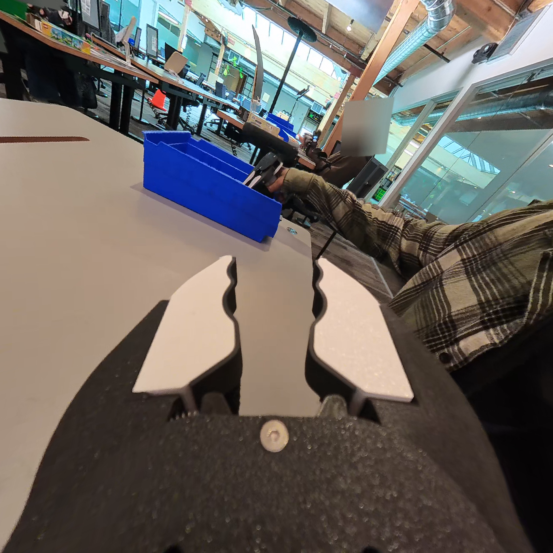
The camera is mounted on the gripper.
- Please report the distance between the lens and the table near <75, 239>.
[1] 11.4 inches
[2] 5.6 inches
- 1
- The shared blue bin near <191, 179> — depth?
[1] 17.5 inches
[2] 9.5 inches
- 1
- Is the camera more than 100 inches away from the point at <260, 111>?
[1] No
[2] Yes
- 2
- Distance, the table near <75, 239> to the shared blue bin near <191, 179>?
[1] 14.5 inches
[2] 8.9 inches
- 2
